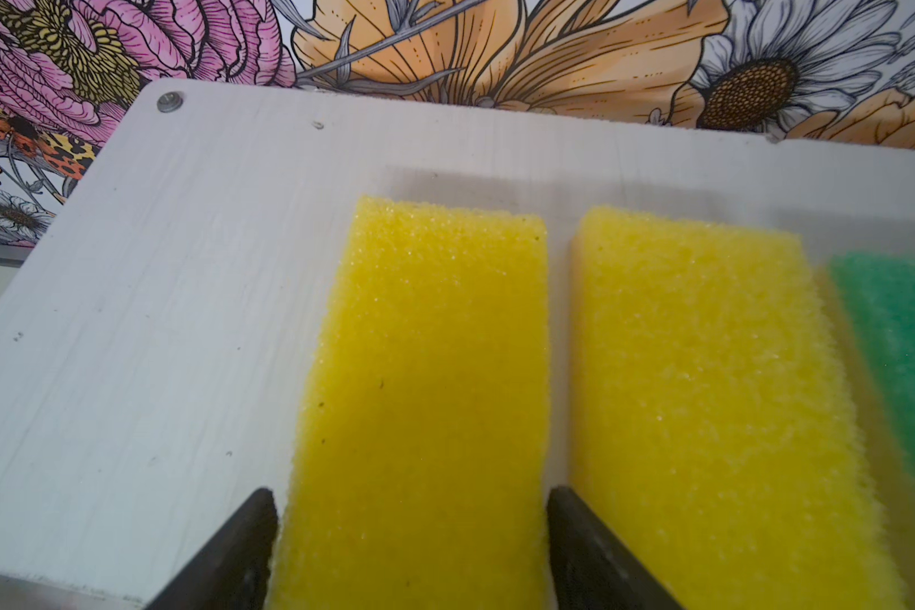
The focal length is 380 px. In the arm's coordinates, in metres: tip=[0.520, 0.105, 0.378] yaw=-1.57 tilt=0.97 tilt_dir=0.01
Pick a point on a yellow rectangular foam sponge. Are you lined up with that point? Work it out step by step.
Yellow rectangular foam sponge: at (425, 371)
Spot straight below the gripper: (414, 503)
Error right in the image ≈ 0.003 m
Error up in the image ≈ 0.030 m
Image right, in the arm's axes = (cos(yaw), sin(yaw)) = (cos(-1.57), sin(-1.57)) = (0.001, -1.000)
Image up, in the arm's axes = (-sin(yaw), cos(yaw)) = (1.000, 0.001)
Move = error right × image right + error up × image up = 0.003 × (0.001, -1.000) + 0.030 × (1.000, 0.001) = (0.030, -0.003) m
Goal = tip + move = (0.520, 0.105) + (0.030, -0.003) = (0.550, 0.102) m
Distance to move = √(0.030² + (-0.003)²) = 0.030 m
Lined up (within 0.02 m)? 0.030 ≥ 0.02, so no
